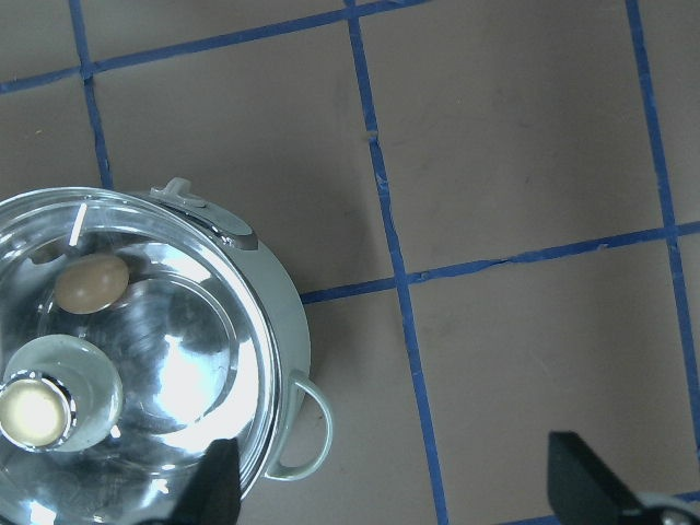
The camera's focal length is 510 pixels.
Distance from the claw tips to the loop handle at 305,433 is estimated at 31.7 cm.
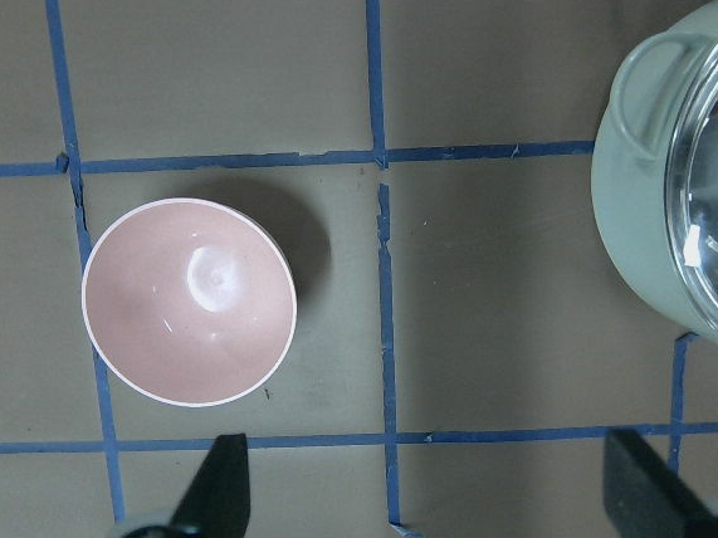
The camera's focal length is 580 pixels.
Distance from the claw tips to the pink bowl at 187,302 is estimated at 34.1 cm.
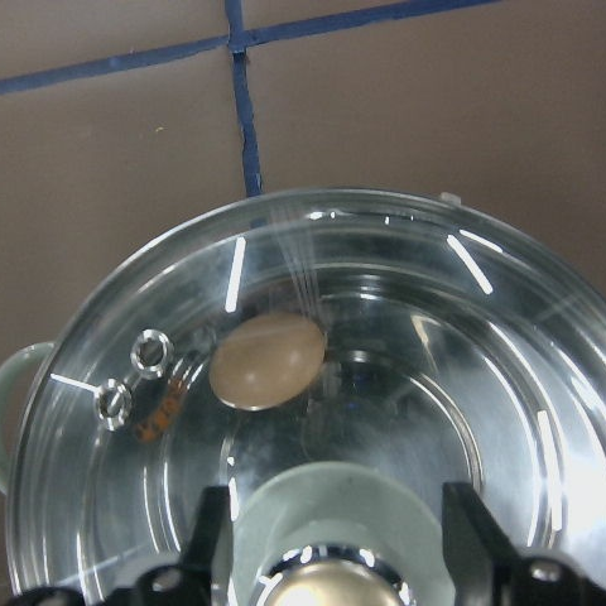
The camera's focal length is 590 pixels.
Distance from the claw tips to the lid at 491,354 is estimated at 12.8 cm.
